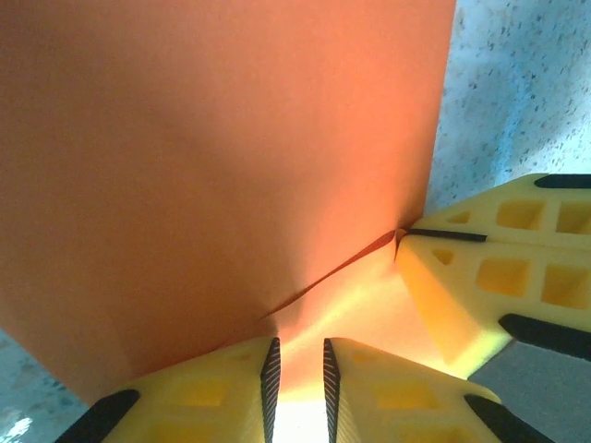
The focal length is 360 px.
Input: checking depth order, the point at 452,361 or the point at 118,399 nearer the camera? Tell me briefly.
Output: The point at 118,399.
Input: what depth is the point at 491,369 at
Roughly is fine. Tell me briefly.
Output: Somewhere near 3 in.
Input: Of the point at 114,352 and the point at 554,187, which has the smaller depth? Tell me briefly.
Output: The point at 114,352 sits closer.
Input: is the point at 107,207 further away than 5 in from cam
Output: no
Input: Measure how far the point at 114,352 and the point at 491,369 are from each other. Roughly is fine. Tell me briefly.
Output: Roughly 3 in.
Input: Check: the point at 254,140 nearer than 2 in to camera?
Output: no
